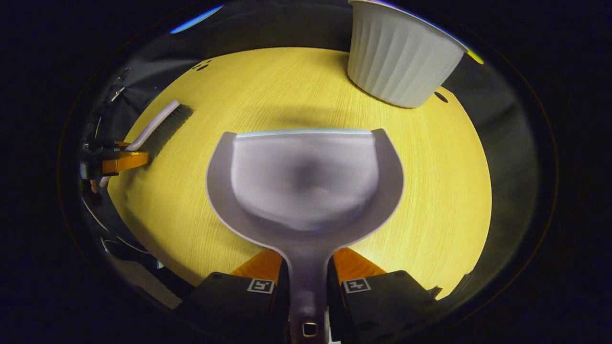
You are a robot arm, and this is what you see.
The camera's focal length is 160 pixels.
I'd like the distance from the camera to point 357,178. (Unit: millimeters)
Around 159 mm.
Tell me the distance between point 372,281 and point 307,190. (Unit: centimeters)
Around 11.5 cm.
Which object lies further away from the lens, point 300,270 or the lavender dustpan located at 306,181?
The lavender dustpan located at 306,181.
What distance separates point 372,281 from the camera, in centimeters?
Around 6.2 cm.
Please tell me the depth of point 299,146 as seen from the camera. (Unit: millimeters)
Around 166 mm.
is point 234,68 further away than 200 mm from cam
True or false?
True.
